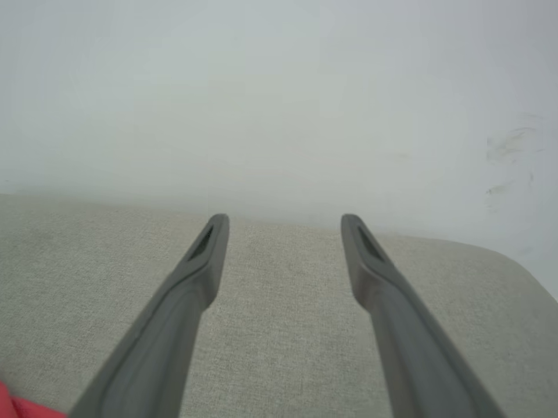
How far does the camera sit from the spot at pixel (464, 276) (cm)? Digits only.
36.9

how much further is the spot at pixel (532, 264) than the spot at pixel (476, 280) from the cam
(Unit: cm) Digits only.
25.7

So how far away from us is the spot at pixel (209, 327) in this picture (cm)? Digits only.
28.5

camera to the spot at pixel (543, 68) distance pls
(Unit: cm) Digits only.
43.0

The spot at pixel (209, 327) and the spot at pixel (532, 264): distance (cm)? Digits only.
72.3

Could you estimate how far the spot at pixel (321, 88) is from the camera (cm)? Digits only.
49.1

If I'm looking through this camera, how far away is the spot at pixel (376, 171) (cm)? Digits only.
55.7

